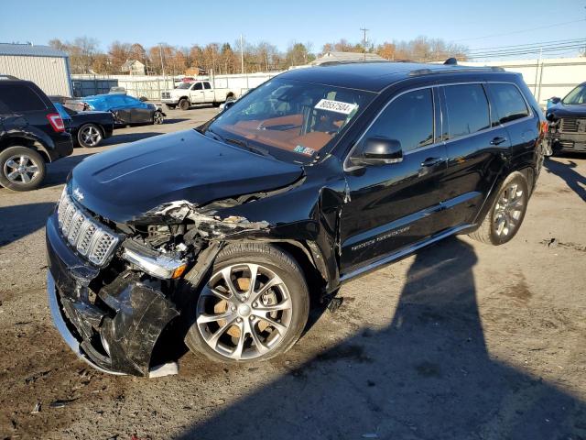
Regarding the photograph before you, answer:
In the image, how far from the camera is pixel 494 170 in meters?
4.74

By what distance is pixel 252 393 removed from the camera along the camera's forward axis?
286 cm

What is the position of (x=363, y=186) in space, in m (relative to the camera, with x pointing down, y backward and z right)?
(-0.25, -3.40, 0.53)

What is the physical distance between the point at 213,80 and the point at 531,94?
1535 inches

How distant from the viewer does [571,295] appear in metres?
4.23

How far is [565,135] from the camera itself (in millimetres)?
10430

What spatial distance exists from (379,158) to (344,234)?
24.3 inches

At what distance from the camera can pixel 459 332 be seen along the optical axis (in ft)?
11.8

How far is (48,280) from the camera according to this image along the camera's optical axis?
325 cm

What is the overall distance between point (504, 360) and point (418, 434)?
1.07 meters

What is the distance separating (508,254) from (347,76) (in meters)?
2.86

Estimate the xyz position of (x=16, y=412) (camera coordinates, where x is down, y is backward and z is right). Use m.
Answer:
(1.13, -2.63, -1.62)

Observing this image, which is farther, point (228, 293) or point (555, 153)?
point (555, 153)

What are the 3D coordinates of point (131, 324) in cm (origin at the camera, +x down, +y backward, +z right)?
(60, -257, -92)

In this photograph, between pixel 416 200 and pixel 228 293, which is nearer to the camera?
pixel 228 293

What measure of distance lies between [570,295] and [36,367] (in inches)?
178

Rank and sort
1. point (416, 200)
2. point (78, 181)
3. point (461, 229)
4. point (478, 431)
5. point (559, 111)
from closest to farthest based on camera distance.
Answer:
1. point (478, 431)
2. point (78, 181)
3. point (416, 200)
4. point (461, 229)
5. point (559, 111)

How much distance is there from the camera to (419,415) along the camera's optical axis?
2.71 meters

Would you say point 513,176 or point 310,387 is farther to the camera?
point 513,176

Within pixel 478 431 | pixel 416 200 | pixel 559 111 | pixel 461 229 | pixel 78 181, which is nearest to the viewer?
pixel 478 431

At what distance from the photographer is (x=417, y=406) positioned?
279 centimetres

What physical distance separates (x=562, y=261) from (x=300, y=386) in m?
3.66

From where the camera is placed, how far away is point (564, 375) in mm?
3082
